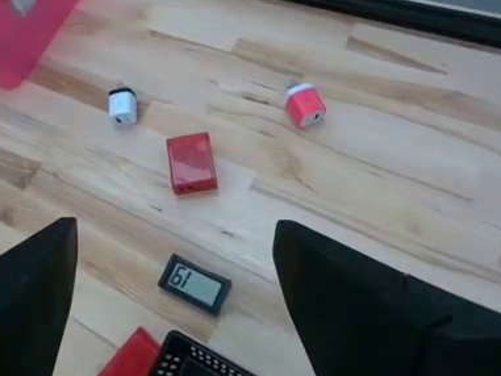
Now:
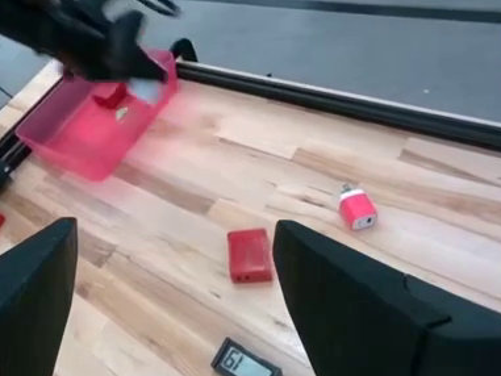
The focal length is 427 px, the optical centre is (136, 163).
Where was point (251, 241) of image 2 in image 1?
[194, 146]
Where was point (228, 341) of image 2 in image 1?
[174, 257]
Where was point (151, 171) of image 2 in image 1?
[74, 73]
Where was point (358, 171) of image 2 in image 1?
[303, 63]
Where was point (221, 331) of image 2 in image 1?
[166, 248]
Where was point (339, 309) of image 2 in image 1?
on the gripper
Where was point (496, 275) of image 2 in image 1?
[437, 165]
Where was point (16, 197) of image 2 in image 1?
out of view
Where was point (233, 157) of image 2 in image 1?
[167, 52]
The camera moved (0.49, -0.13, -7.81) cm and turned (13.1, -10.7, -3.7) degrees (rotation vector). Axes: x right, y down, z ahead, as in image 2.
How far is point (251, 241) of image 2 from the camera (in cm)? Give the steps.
Match in image 1: (194, 146)
Lens distortion: small
Corrected for the turn = (194, 146) rotated by (-13.1, 10.7, 3.7) degrees = (278, 253)
Disparity in x = 278 − 251 = 27 px
Pixels from centre = 278 − 136 = 142 px
Depth = (focal length × move right − pixels from centre × move ahead) / disparity = (427 × 0.49 − 142 × (-7.81)) / 27 = (209.23 − (-1109.02)) / 27 = 1318.25 / 27 = 48.8 cm
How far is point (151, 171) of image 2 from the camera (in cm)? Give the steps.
Match in image 1: (74, 73)
Lens distortion: small
Corrected for the turn = (74, 73) rotated by (-13.1, 10.7, 3.7) degrees = (158, 171)
Disparity in x = 158 − 151 = 7 px, too small to triangulate
Depth by eye ≈ 65.8 cm
